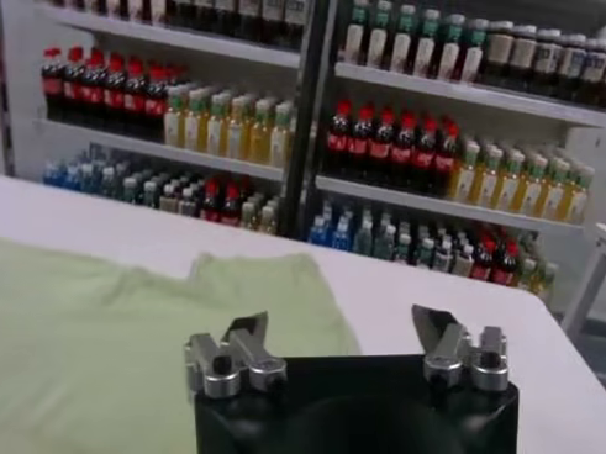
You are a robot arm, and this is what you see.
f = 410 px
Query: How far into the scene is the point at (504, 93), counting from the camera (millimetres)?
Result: 1210 millimetres
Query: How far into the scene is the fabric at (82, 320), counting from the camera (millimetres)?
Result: 404 millimetres
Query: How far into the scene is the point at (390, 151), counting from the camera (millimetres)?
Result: 1303 millimetres
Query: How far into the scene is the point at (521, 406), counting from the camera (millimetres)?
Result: 372 millimetres
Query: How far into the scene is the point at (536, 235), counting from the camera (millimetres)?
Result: 1546 millimetres
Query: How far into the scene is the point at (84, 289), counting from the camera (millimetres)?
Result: 453 millimetres
